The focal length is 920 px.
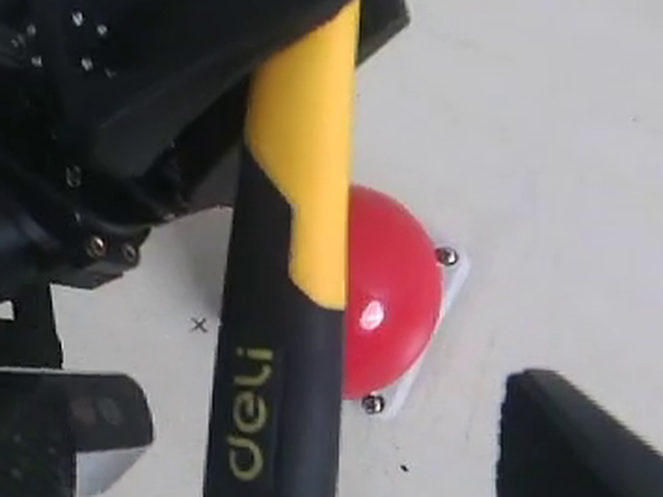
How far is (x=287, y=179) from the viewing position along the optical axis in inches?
7.12

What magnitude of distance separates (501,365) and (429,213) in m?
0.076

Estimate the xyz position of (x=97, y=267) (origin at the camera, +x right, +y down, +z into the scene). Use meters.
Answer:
(-0.059, 0.005, 0.230)

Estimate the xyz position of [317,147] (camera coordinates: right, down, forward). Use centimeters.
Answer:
(-0.3, -2.0, 18.3)

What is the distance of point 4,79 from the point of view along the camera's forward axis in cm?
19.3

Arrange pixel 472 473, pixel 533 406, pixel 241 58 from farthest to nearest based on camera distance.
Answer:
pixel 472 473 > pixel 241 58 > pixel 533 406

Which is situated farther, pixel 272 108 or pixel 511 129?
pixel 511 129

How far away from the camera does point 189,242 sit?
0.451m

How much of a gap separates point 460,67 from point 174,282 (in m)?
0.174

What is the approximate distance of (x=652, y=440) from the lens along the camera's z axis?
1.308 ft

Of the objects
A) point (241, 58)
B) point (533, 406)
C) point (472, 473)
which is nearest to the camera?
point (533, 406)

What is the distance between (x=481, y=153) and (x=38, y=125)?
268 mm

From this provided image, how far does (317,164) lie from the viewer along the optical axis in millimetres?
182

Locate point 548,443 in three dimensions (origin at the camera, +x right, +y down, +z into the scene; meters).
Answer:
(0.024, 0.021, 0.104)

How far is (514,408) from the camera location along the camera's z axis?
0.115 m

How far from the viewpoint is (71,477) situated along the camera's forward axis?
0.119m

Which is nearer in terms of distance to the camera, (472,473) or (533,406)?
(533,406)

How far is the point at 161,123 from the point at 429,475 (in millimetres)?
263

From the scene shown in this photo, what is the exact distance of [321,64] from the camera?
7.31 inches

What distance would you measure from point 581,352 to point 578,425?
12.52 inches

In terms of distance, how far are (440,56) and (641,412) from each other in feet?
0.601

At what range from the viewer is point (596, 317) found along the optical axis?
0.411m

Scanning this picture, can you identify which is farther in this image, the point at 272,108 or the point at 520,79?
the point at 520,79
